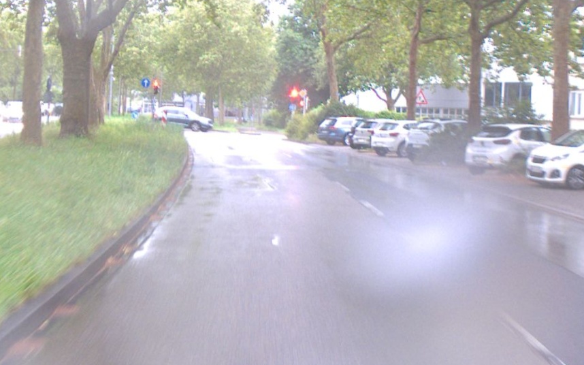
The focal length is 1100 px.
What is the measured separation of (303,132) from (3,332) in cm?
5621

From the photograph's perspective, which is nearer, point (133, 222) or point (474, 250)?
point (474, 250)

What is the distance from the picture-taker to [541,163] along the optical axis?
2636 cm

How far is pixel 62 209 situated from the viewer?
1226 cm

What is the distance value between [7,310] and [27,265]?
4.52 feet

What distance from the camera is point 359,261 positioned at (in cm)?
1157

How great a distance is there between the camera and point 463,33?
154 feet

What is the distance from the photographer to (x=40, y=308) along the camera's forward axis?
8253mm

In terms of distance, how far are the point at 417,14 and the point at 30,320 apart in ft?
138

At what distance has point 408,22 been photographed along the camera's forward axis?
5216 centimetres

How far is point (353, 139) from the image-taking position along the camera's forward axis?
54.5m

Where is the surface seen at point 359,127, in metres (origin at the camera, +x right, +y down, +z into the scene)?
(3.10, -2.44, 50.70)

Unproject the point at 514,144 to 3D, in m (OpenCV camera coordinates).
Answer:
(6.09, -0.98, 29.87)

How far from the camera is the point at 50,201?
12753 millimetres

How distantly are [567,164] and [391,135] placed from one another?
18.7 meters

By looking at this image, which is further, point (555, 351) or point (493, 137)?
point (493, 137)

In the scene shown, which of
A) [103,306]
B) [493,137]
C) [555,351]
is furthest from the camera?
[493,137]

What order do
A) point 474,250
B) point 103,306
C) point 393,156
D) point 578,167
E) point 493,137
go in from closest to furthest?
1. point 103,306
2. point 474,250
3. point 578,167
4. point 493,137
5. point 393,156

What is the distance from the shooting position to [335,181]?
2371cm

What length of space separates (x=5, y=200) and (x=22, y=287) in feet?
12.8

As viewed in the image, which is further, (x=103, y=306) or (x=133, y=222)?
(x=133, y=222)

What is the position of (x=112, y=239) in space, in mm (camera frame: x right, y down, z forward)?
(-1948, 581, 12083)

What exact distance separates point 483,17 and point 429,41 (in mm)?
10295
